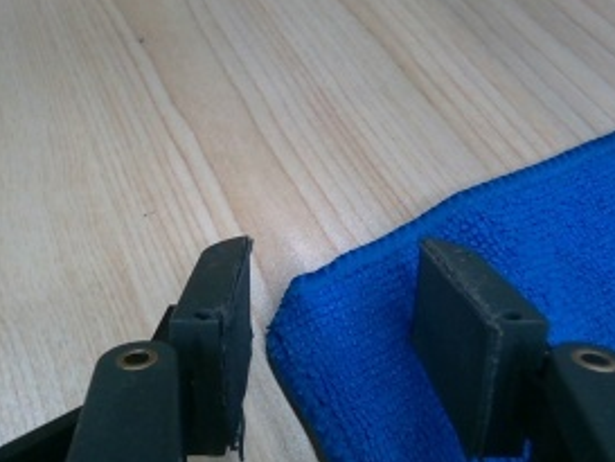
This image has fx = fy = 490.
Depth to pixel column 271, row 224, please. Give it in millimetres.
125 millimetres, roughly.

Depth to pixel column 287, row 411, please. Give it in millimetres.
103 millimetres, roughly.

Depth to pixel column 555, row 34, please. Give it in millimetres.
164 millimetres, roughly.

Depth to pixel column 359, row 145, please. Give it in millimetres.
139 millimetres, roughly.

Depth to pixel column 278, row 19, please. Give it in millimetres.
163 millimetres, roughly.

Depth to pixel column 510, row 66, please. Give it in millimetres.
156 millimetres, roughly.

